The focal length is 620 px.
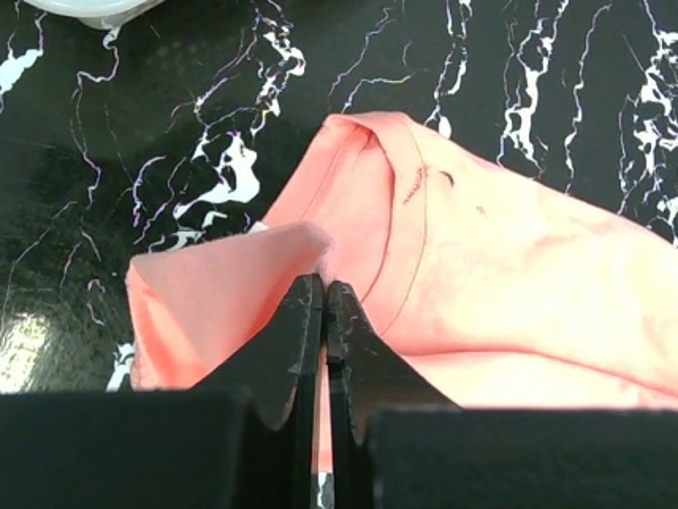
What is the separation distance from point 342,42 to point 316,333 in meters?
0.29

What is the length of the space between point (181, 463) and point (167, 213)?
30.4 cm

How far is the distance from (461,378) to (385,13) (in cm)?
22.4

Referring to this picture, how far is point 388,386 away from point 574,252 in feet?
1.07

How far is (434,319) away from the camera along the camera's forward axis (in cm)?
34.6

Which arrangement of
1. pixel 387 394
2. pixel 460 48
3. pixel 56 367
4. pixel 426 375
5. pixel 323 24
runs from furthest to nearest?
pixel 460 48 → pixel 323 24 → pixel 426 375 → pixel 56 367 → pixel 387 394

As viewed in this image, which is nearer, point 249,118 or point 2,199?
point 2,199

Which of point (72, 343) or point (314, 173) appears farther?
point (314, 173)

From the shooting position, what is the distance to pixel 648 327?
0.39 m

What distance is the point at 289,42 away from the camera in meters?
0.36

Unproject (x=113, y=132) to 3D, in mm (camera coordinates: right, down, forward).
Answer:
(-119, -64, 320)

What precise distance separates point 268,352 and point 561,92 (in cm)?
37.3

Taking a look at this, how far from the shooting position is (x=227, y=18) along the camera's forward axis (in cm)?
34.7

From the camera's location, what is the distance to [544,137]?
401 mm

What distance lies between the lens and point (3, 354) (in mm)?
294

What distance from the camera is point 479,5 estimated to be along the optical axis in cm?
39.9

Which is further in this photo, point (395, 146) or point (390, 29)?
point (390, 29)

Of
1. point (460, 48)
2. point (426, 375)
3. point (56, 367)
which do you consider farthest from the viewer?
point (460, 48)

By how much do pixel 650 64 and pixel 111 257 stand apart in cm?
38.8

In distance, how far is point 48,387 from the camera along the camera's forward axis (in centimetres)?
29.8

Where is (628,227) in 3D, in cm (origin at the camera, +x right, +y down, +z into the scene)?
(18.5, -1.8, 39.5)

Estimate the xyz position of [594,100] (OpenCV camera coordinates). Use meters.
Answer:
(0.176, -0.106, 0.418)

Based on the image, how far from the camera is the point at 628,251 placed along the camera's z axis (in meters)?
0.39
